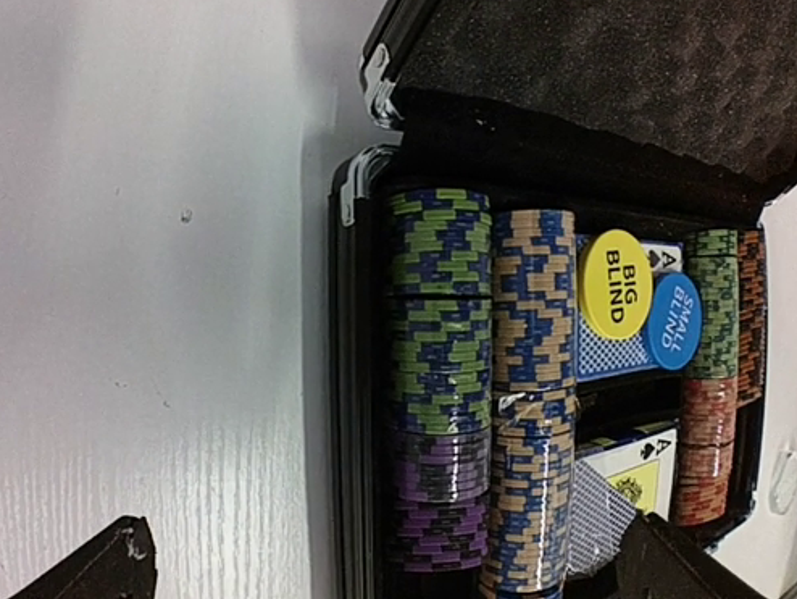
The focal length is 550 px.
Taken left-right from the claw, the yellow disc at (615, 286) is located 10.1 cm to the right.
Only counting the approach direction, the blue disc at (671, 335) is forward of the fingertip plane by 15.3 cm.
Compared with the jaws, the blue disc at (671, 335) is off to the right.
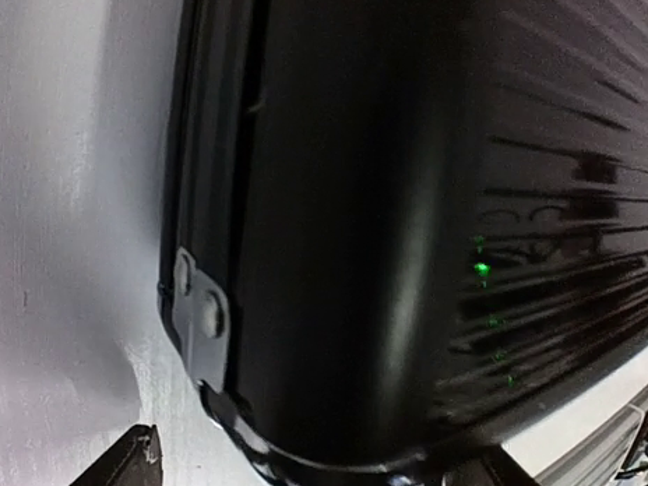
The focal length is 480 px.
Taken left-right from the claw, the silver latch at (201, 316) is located 1.3 cm to the left.
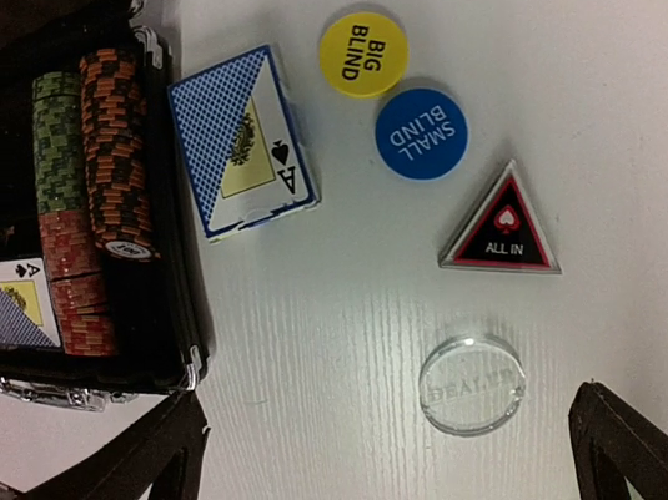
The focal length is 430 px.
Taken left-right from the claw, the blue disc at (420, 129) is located 2.0 cm to the right.
